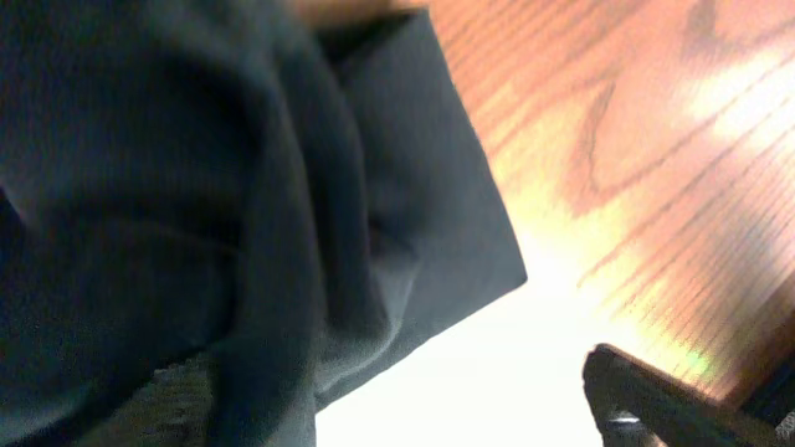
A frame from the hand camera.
the black garment seen at (255, 219) left-right relation to gripper	left
the black garment seen at (255, 219) height off gripper centerline, wrist view (mm)	12 up
gripper advance to level with the black garment seen at (255, 219) (mm)	56
